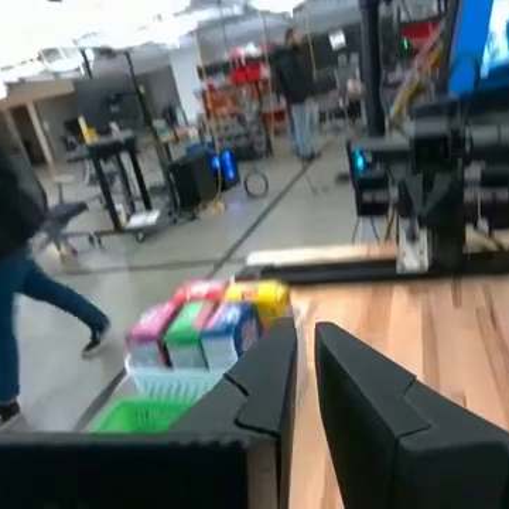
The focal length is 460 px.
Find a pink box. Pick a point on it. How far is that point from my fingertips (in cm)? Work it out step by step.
Where the fingertips would meet: pixel (305, 338), depth ≈ 11.0 cm
Pink box: pixel (147, 348), depth ≈ 48.9 cm
Ahead = object depth - fingertip depth = 48.9 - 11.0 = 37.9 cm
Right of the fingertips ≈ -13.3 cm
Down from the fingertips ≈ 7.8 cm
Distance = √(ahead² + right² + down²) = √(37.9² + (-13.3)² + 7.8²) = 40.9 cm
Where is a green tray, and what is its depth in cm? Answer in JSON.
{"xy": [137, 416], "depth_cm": 49.9}
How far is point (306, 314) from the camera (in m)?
0.670
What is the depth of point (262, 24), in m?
4.607
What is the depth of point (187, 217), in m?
3.714
